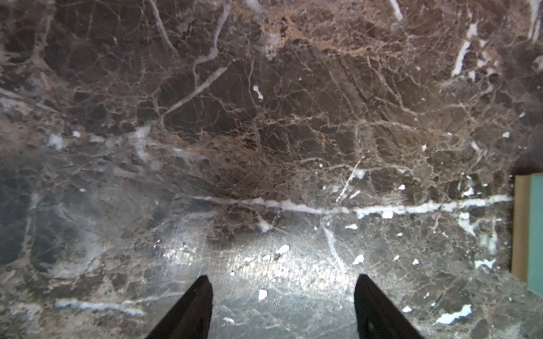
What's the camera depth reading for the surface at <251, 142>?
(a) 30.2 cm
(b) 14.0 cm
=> (b)
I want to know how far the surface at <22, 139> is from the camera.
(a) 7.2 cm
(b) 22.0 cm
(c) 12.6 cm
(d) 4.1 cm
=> (c)
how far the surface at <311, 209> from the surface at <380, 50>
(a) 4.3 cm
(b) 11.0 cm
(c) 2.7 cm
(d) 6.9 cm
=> (b)
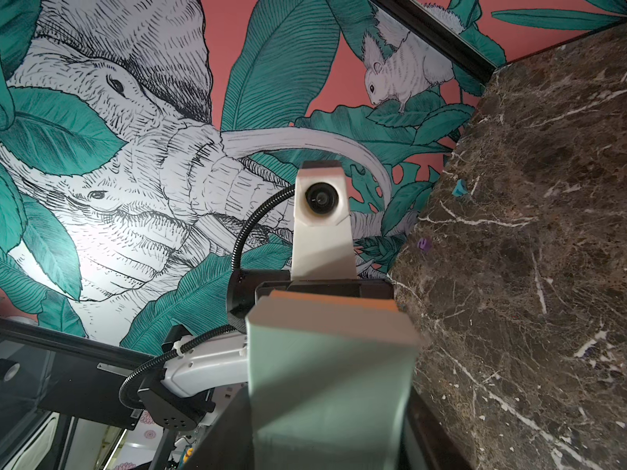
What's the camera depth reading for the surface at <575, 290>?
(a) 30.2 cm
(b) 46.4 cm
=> (a)
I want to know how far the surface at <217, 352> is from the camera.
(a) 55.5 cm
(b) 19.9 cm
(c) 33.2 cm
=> (c)
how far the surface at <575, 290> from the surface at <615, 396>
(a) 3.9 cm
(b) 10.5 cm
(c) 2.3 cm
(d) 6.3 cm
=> (b)
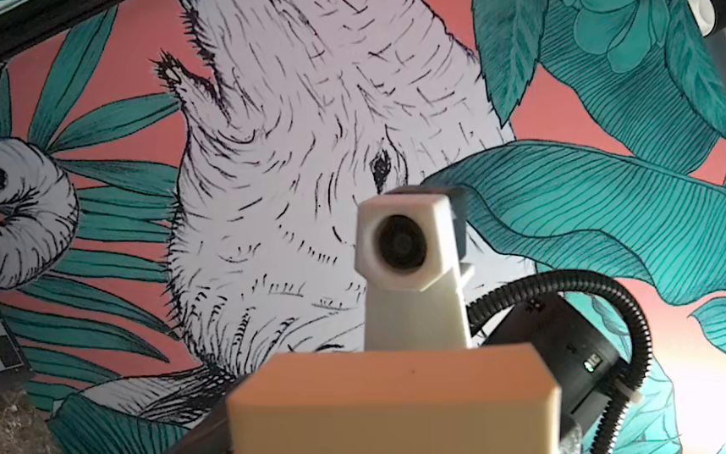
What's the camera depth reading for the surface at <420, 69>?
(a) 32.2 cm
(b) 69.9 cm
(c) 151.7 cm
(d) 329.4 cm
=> (b)
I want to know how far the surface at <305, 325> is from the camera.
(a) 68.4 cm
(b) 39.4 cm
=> (a)
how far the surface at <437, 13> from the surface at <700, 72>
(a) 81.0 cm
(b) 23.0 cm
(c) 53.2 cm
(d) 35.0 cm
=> (d)
